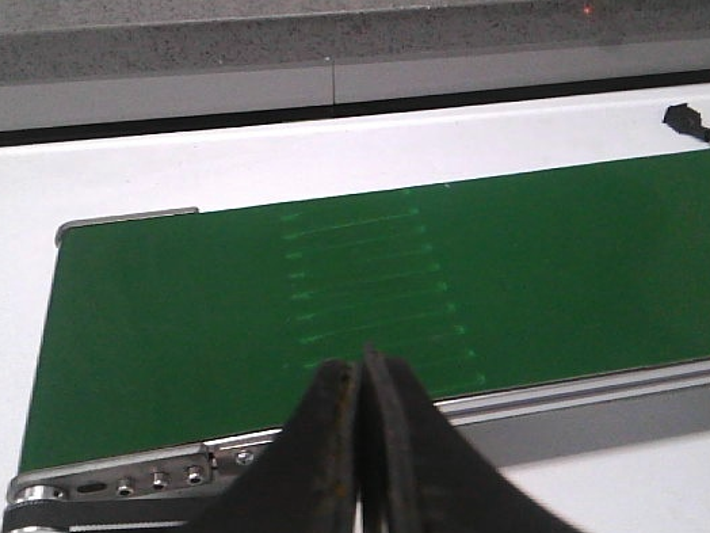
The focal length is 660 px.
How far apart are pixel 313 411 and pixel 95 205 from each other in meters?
0.449

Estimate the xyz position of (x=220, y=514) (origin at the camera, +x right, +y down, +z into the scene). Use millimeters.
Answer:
(-14, 26, 70)

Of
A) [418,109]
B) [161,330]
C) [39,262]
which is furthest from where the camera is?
[418,109]

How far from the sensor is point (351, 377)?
10.9 centimetres

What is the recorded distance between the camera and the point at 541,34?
1.785 ft

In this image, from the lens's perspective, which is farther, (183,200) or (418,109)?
(418,109)

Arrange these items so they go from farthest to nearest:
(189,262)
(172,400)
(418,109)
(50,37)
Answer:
(418,109) > (50,37) > (189,262) > (172,400)

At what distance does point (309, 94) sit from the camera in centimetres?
56.9

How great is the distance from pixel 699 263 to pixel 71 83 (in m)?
0.464

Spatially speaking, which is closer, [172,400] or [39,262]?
[172,400]

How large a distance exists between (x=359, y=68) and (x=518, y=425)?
330 mm

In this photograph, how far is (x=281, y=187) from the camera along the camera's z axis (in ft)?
1.680

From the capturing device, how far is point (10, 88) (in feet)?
1.710

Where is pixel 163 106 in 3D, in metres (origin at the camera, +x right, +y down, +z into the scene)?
(-0.160, -0.134, 0.555)

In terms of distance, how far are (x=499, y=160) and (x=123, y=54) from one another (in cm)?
30.4

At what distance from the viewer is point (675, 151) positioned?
1.764 feet

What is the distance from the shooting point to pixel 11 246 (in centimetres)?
46.9

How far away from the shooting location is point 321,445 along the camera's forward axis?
0.283 feet

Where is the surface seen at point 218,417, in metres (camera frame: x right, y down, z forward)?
(-0.060, 0.066, 0.296)

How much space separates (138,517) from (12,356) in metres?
0.181

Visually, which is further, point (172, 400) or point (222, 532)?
point (172, 400)

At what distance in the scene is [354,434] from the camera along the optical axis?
97mm

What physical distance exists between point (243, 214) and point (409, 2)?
24.4 centimetres
